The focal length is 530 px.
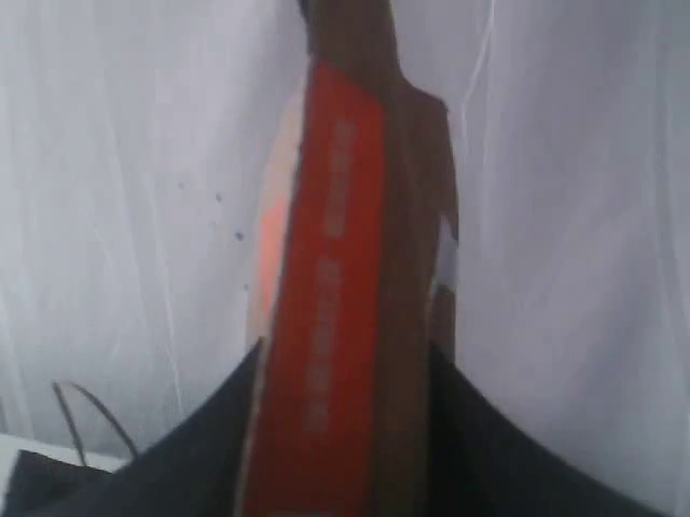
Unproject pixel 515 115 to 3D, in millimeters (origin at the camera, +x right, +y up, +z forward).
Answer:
(177, 124, 549)

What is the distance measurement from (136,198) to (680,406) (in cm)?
69.1

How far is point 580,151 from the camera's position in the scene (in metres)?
0.544

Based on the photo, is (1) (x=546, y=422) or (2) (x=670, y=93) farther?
(1) (x=546, y=422)

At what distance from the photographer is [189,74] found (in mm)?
595

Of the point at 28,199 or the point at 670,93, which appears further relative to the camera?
the point at 28,199

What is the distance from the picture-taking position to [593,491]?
0.068 meters

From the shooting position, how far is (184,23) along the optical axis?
22.58 inches

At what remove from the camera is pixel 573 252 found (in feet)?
1.909

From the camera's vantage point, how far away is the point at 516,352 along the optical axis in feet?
2.098

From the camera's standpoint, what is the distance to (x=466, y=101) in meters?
0.558

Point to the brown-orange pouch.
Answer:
(345,280)

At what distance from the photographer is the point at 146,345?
0.768 metres

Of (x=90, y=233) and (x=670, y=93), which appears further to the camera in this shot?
(x=90, y=233)

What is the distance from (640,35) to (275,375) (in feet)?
1.793

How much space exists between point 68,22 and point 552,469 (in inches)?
27.13

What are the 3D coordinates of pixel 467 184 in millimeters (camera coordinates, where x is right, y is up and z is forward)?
(137, 57, 588)

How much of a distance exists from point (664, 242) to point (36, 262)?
0.798 meters
